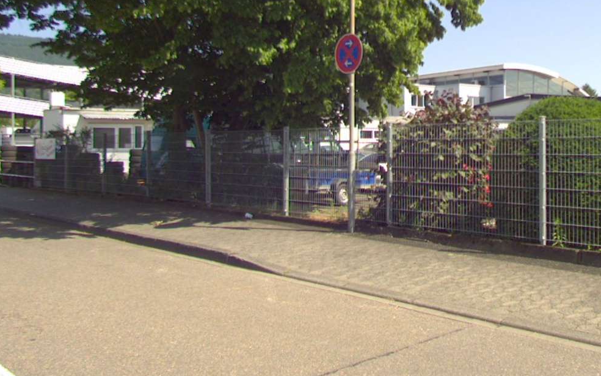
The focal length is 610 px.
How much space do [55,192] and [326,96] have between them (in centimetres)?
909

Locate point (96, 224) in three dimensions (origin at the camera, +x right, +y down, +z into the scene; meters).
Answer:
(-3.44, 0.57, 11.32)

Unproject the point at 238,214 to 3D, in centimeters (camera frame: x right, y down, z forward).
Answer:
(-99, 41, 1051)

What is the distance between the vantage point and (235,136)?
1454 centimetres

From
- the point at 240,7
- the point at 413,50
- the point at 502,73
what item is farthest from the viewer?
the point at 502,73

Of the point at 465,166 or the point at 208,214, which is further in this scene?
the point at 208,214

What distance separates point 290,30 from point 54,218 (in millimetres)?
5659

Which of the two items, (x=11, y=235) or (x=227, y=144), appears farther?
(x=227, y=144)

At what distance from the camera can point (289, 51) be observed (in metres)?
12.0

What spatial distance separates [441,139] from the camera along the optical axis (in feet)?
27.9

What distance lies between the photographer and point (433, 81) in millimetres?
9522

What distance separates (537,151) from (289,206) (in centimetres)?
468

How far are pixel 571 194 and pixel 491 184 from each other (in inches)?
104

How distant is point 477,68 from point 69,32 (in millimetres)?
63491

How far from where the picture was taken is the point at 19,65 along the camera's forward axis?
173ft

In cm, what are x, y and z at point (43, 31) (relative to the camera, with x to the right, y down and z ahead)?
(-592, -361, 1517)

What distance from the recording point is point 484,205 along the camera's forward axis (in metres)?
9.04

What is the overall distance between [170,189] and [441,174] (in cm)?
756

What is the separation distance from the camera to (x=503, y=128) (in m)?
7.79

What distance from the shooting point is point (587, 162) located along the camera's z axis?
688 cm

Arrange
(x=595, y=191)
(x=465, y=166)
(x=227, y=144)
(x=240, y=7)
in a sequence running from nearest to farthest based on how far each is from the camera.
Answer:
(x=595, y=191) → (x=465, y=166) → (x=240, y=7) → (x=227, y=144)

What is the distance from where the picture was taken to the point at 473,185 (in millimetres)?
8568

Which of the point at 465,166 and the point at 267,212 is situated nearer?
the point at 465,166
